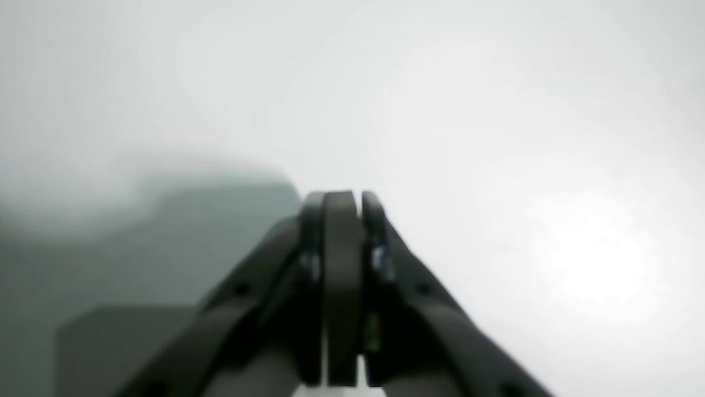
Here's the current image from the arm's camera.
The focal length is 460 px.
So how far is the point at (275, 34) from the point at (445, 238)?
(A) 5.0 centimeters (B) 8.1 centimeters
B
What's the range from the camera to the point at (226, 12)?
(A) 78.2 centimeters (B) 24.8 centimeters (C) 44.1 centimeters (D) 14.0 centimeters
D
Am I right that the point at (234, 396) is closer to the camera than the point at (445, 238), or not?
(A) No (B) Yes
B
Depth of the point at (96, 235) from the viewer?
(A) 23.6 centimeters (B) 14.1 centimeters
B
